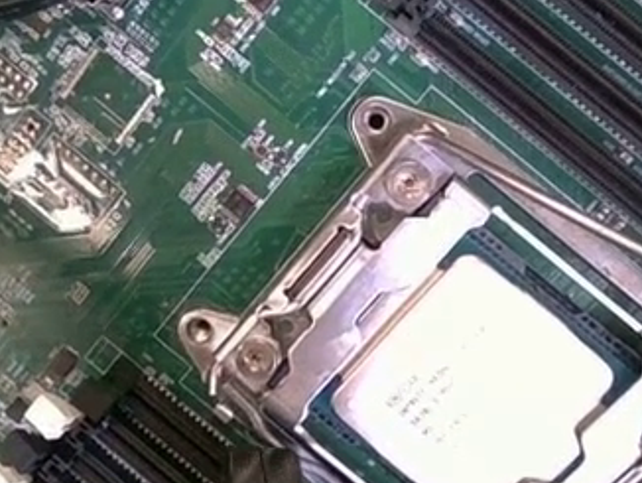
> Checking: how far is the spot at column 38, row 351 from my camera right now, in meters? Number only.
0.166
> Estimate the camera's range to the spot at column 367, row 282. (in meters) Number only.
0.154
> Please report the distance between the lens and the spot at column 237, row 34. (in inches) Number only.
6.1
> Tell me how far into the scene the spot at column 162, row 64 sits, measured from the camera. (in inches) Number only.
6.1
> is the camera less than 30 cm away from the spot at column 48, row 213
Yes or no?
yes
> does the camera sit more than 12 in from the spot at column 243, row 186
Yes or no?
no
